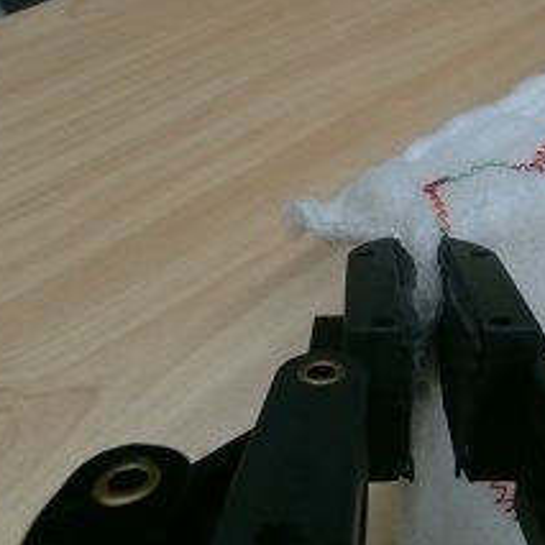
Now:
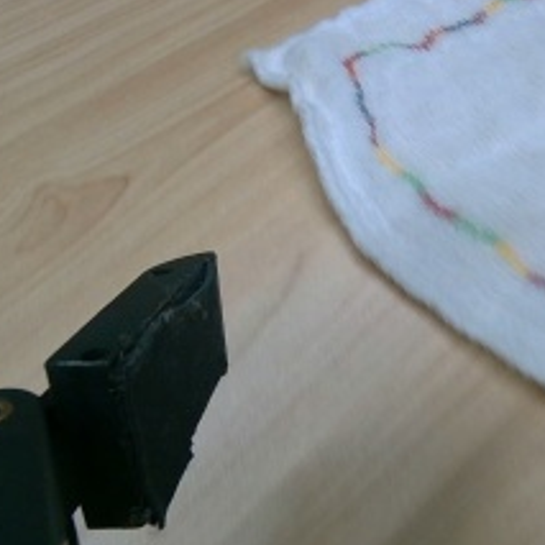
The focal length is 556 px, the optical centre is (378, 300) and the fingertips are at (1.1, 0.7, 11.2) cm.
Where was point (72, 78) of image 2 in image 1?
[56, 237]
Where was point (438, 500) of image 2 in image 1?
out of view
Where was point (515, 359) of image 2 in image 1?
out of view
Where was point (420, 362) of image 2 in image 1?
out of view
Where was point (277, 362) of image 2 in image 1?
out of view
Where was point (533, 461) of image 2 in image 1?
out of view
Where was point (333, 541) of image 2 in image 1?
out of view
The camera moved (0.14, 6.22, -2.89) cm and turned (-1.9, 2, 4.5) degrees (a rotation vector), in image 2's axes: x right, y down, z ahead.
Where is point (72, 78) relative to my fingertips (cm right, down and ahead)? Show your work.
Same point in image 1: (56, 237)
Lens distortion: small
Corrected for the turn = (56, 237) rotated by (1.9, -2, -4.5) degrees = (23, 244)
Disparity in y = 244 - 78 = 166 px
Pixels from centre = 244 - 300 = -56 px
Depth = (focal length * move down - pixels from centre * move ahead) / disparity = (556 * 6.22 - (-56) * (-2.89)) / 166 = (3458.32 - 161.84) / 166 = 3296.48 / 166 = 19.9 cm
Right of the camera ~ -11.1 cm
Down from the camera ~ -8.1 cm
Offset = (right, down, depth) - fingertips = (-11.1, -8.1, 19.9) - (1.1, 0.7, 11.2) = (-12.2, -8.8, 8.7) cm
Between the fingers? no
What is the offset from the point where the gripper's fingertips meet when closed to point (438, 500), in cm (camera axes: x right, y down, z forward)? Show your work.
Same point in image 1: out of view, so can't triangulate
Depth by eye ~ 12.4 cm
Right of the camera = (x - centre x) * depth / focal length = (438 - 378) * 12.4 / 556 = 1.3 cm
Down from the camera = (y - centre y) * depth / focal length = (500 - 300) * 12.4 / 556 = 4.5 cm
Offset = (right, down, depth) - fingertips = (1.3, 4.5, 12.4) - (1.1, 0.7, 11.2) = (0.2, 3.8, 1.2) cm
Between the fingers? no
